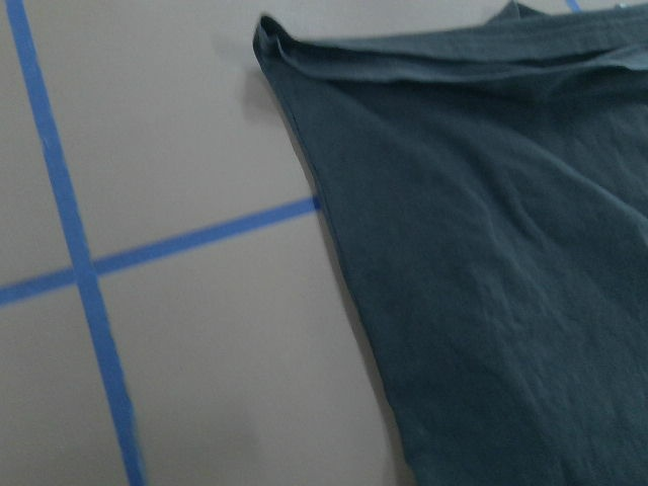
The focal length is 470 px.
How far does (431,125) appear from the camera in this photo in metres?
0.30

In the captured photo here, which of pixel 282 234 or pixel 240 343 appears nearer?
pixel 240 343

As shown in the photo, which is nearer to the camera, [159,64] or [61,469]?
[61,469]

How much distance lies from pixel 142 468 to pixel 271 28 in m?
0.26

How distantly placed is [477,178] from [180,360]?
0.670ft

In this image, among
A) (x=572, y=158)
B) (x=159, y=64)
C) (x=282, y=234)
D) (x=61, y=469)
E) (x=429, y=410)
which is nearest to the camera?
(x=61, y=469)

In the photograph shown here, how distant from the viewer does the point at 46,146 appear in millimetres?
260

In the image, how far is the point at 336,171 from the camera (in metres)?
0.28

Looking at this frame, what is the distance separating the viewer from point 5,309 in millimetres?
229

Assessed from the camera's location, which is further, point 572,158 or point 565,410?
point 572,158

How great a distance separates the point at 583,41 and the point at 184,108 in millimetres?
291

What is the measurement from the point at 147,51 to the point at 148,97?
3.4cm

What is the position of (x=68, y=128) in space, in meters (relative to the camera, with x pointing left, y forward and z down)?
(0.145, 0.266, -0.067)

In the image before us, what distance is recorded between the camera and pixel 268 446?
228mm

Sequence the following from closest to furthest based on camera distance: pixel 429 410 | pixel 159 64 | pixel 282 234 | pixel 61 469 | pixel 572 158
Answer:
pixel 61 469
pixel 429 410
pixel 282 234
pixel 159 64
pixel 572 158

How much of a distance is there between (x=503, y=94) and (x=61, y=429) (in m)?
0.32

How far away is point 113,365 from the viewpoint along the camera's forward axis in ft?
0.75

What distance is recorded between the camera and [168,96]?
284 millimetres

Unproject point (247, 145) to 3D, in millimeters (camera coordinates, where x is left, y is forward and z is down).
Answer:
(46, 282, -60)

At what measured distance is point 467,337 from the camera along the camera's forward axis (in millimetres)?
252

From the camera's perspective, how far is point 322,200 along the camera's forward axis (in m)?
0.28

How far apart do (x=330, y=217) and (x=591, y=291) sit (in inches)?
6.41

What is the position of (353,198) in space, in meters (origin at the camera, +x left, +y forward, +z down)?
(-0.017, 0.277, -0.028)
